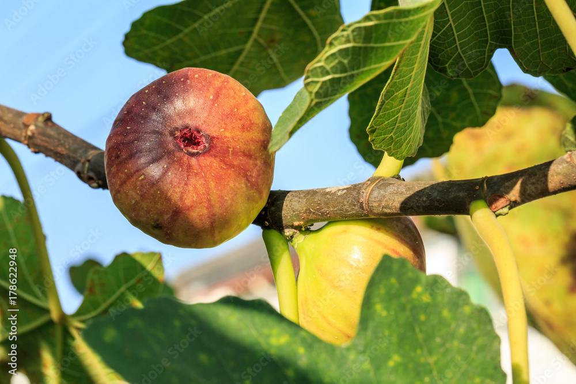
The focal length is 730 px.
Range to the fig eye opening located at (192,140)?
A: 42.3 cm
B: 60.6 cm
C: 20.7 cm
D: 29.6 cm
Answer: C
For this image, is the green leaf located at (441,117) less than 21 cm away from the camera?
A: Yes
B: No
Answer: B
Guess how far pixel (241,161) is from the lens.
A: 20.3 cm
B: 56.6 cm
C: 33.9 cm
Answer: A
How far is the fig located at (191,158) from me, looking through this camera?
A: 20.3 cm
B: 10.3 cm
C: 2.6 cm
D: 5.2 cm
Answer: A
